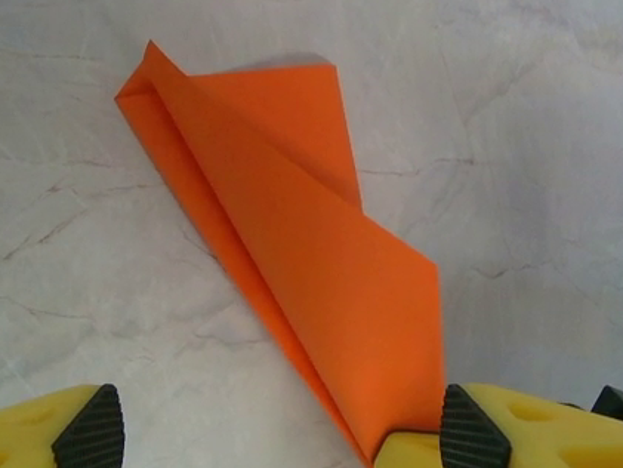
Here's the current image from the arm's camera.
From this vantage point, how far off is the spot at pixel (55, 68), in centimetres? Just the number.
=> 13.3
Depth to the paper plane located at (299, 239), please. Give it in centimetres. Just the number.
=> 16.3
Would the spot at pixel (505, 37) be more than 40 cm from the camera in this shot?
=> no
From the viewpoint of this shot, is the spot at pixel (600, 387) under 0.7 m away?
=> yes
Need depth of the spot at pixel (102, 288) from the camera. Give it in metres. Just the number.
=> 0.145
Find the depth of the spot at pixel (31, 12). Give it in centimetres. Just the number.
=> 12.8
